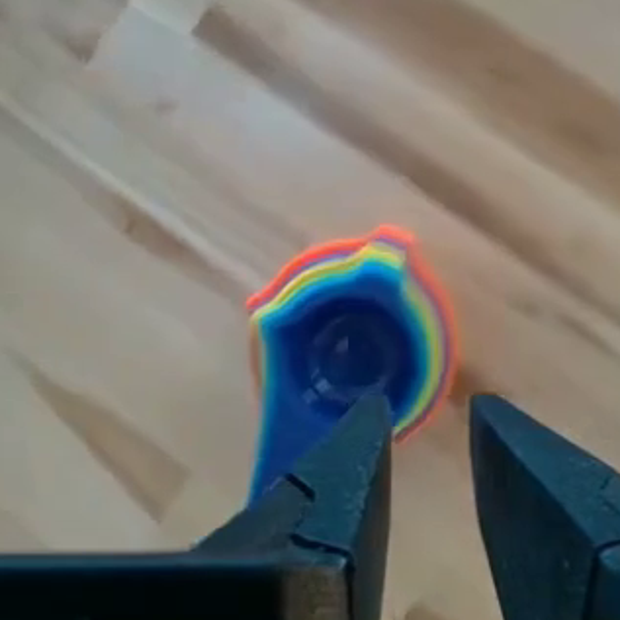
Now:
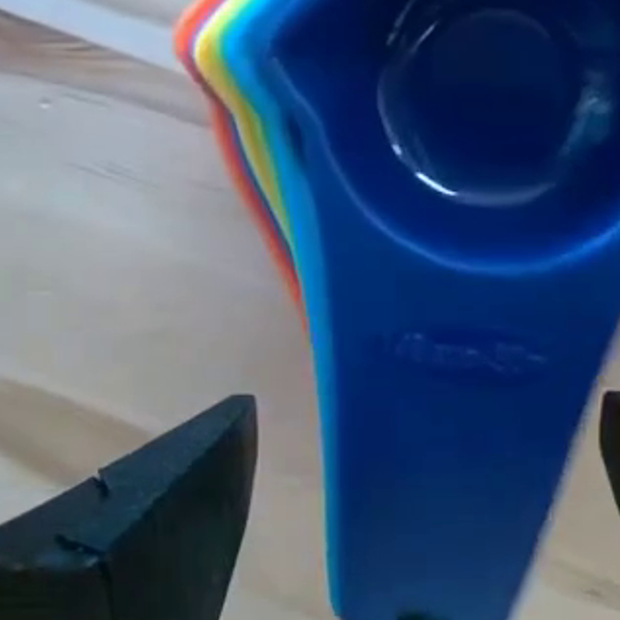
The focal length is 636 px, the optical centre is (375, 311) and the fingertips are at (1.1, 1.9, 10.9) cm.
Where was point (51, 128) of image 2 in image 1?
[172, 291]
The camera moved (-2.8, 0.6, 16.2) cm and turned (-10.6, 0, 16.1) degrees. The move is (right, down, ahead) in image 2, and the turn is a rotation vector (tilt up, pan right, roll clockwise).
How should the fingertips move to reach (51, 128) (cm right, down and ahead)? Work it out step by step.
Match in image 1: (172, 291)
Lens distortion: small
Corrected for the turn = (172, 291) rotated by (10.6, 0, -16.1) degrees = (155, 231)
Parallax in x = 155 − 51 = 104 px
Pixels from centre = 155 − 375 = -220 px
Depth = (focal length × move right − pixels from centre × move ahead) ÷ parallax = (636 × (-2.8) − (-220) × 16.2) ÷ 104 = (-1780.8 − (-3564)) ÷ 104 = 1783.2 ÷ 104 = 17.1 cm
Right of the camera = (x − centre x) × depth ÷ focal length = (51 − 375) × 17.1 ÷ 636 = -8.7 cm
Down from the camera = (y − centre y) × depth ÷ focal length = (128 − 311) × 17.1 ÷ 636 = -4.9 cm
From the fingertips = (right, down, depth) − fingertips = (-8.7, -4.9, 17.1) − (1.1, 1.9, 10.9) = (-9.8, -6.8, 6.2) cm
Between the fingers? no
